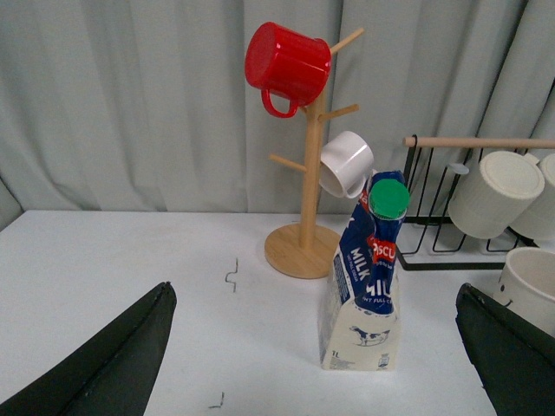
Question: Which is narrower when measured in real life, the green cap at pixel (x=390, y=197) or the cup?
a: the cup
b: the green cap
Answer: b

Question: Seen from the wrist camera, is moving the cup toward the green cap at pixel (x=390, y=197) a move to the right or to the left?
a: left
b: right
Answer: b

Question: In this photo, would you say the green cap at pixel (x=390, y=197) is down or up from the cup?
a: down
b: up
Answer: a

